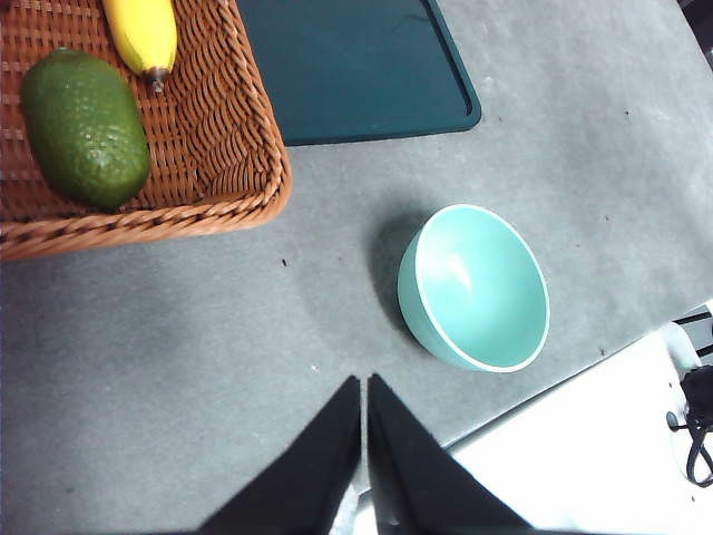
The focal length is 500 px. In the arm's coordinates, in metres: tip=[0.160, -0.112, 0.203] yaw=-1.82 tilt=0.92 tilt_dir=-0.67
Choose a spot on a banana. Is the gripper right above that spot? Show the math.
Banana: pixel (145, 32)
Going straight down, the gripper lands at: (201, 461)
Gap right in the picture ≈ -0.075 m
Gap up in the picture ≈ 0.220 m
Picture right, in the arm's axes = (cos(yaw), sin(yaw)) = (cos(-1.82), sin(-1.82)) = (-0.247, -0.969)
Picture up, in the arm's axes = (-sin(yaw), cos(yaw)) = (0.969, -0.247)
Move = gap right · picture right + gap up · picture up = -0.075 · (-0.247, -0.969) + 0.220 · (0.969, -0.247) = (0.232, 0.018) m
New position = tip + move = (0.160, -0.112) + (0.232, 0.018) = (0.392, -0.094) m
Length of the move = √(0.232² + 0.018²) = 0.233 m
Lined up (within 0.02 m)? 0.233 ≥ 0.02, so no
